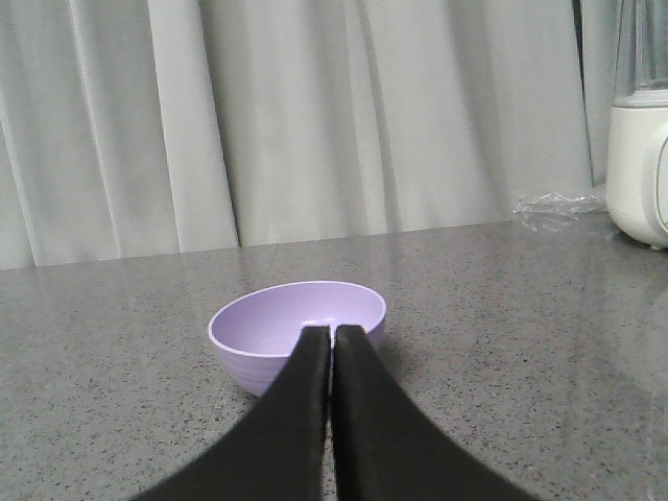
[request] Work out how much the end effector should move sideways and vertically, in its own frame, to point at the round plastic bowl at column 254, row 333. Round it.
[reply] Left by 6 cm and down by 16 cm.
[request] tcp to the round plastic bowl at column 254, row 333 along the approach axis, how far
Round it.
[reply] 27 cm.
